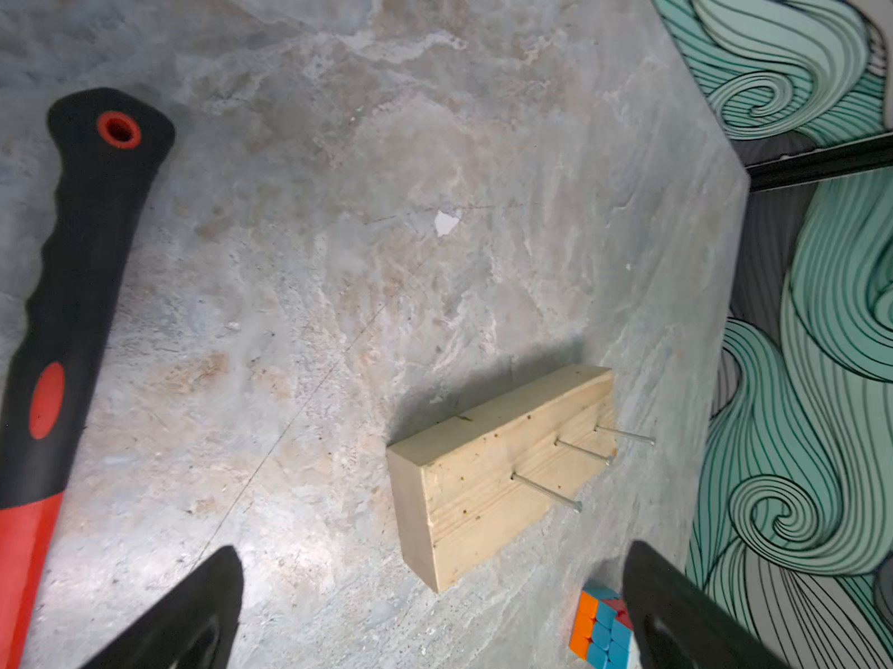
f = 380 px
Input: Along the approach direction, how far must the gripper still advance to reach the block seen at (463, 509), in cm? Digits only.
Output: 9.8
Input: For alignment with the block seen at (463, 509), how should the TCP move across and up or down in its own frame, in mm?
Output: right by 19; down by 98
